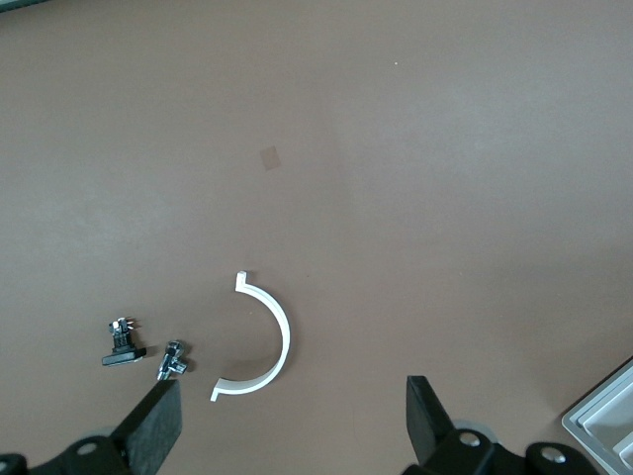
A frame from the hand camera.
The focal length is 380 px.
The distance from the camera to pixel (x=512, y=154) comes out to fifty-two centimetres.
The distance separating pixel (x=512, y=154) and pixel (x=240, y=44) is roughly forty centimetres.
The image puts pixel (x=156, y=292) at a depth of fifty-six centimetres.
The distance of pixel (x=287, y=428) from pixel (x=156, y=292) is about twenty-eight centimetres.
